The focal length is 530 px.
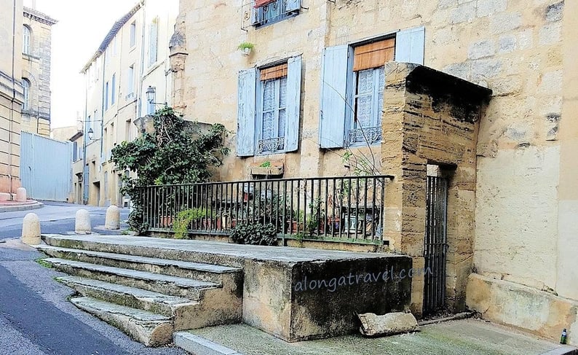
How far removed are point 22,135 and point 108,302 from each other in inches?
1069

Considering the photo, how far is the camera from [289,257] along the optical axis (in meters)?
5.35

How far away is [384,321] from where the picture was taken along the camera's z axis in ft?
17.7

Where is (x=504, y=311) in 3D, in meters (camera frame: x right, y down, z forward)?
(2.64, 1.64, 6.50)

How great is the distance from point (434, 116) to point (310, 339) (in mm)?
3104

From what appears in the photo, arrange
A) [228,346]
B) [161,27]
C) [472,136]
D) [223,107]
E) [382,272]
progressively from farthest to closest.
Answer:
[161,27] → [223,107] → [472,136] → [382,272] → [228,346]

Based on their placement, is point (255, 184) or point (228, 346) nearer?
point (228, 346)

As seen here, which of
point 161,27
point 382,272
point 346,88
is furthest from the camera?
point 161,27

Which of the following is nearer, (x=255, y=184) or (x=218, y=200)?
(x=255, y=184)

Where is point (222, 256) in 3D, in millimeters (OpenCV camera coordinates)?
(-729, 868, 5812)

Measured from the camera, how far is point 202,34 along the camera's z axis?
11.7m

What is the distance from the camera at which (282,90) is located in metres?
10.2

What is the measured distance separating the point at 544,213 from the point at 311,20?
5.34 metres

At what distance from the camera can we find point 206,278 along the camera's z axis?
555cm

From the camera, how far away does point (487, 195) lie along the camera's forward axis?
6.91m

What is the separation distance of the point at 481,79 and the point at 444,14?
4.11ft

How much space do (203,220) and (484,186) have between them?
4584 millimetres

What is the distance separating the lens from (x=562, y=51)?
6.38 metres

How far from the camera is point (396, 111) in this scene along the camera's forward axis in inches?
239

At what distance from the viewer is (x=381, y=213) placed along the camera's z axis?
20.5 feet

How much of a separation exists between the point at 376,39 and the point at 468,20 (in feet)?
5.38

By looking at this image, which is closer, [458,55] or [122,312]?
[122,312]

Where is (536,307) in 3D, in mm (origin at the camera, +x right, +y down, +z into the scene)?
(2885, 1521, 6199)
